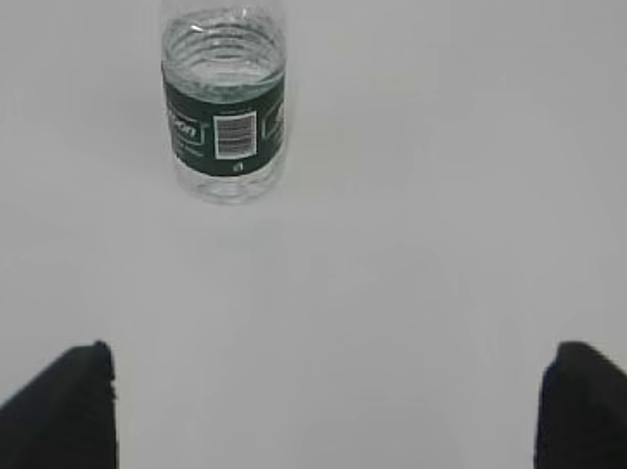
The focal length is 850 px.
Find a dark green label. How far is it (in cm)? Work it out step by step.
Position in the image: (220, 139)
Opposite edges: (170, 125), (283, 125)
Size in the image = 283 - 170 = 113 px
Real size ≈ 5.6 cm
Distance = focal length · real size / size in the image = 850 · 5.6 / 113 = 42.1 cm
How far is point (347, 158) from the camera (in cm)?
48.7
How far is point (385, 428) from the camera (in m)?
0.381
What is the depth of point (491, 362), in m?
0.407
